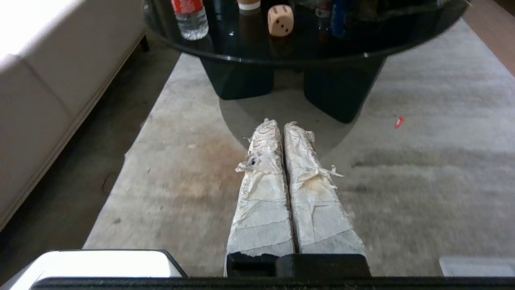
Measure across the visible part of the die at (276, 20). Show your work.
Actual span ≈ 5.6 cm
Opposite edges: (267, 20), (293, 20)
Span in the image = 293 − 267 = 26 px
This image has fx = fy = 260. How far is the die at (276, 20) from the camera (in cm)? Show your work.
Distance from the camera = focal length × actual span ÷ span in the image = 260 × 5.6 ÷ 26 = 56.0 cm
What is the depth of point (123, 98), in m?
1.186
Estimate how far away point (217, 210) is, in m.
0.792
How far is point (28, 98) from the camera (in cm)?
70.0
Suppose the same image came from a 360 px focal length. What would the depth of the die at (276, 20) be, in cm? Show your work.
Distance from the camera = focal length × actual span ÷ span in the image = 360 × 5.6 ÷ 26 = 77.5 cm
